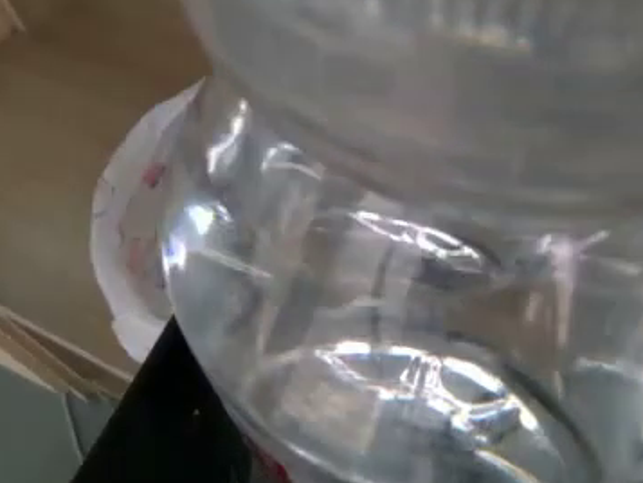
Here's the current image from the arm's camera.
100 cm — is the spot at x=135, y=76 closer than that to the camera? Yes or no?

yes

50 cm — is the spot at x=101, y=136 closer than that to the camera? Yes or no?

no

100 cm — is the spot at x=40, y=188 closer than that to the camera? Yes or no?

yes

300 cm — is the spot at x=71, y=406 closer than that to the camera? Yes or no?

yes

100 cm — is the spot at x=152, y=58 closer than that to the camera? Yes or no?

yes

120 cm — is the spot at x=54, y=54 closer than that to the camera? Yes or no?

yes

